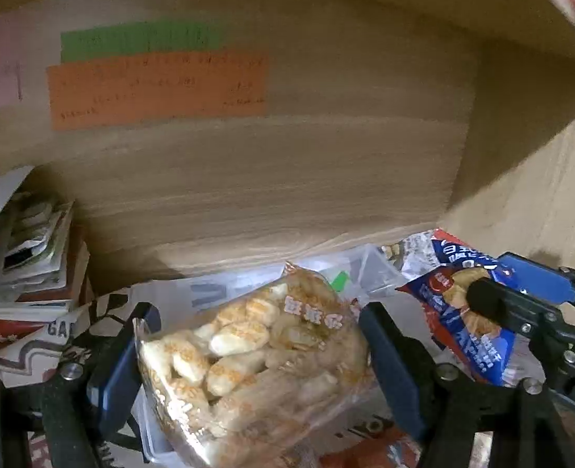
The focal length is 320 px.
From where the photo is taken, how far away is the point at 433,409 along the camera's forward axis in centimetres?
6.5

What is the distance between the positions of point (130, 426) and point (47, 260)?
5.98 inches

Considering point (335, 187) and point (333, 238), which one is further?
point (333, 238)

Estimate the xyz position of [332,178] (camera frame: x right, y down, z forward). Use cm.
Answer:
(5.3, -6.5, 36.9)

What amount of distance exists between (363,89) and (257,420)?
33.4 cm

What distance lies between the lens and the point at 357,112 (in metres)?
0.334

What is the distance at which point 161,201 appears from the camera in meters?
0.305

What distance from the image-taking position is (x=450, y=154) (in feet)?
1.390

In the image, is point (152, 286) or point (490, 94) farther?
point (490, 94)

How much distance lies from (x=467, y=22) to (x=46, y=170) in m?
0.468

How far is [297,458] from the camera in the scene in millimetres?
150

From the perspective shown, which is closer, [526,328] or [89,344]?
[526,328]

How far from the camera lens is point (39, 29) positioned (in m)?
0.168

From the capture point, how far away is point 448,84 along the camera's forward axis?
1.170 feet

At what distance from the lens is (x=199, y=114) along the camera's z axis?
273 mm

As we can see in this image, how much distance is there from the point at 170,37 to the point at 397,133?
0.280 meters

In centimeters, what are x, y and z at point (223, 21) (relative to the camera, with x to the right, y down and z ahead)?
(-5.2, -18.6, 23.3)

